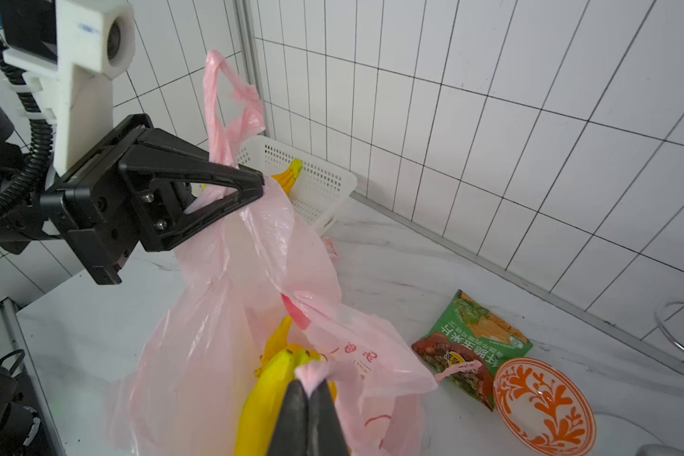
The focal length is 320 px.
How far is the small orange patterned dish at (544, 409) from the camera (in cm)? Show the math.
True span ≈ 10.5 cm
Edge pixels: (516, 437), (571, 382)
Apparent span = sqrt((571 - 516)^2 + (437 - 382)^2) = 78 px
Depth = focal length * true span / apparent span = 320 * 10.5 / 78 = 43.1 cm
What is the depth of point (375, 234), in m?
0.714
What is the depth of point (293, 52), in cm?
77.0
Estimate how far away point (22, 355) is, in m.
0.508
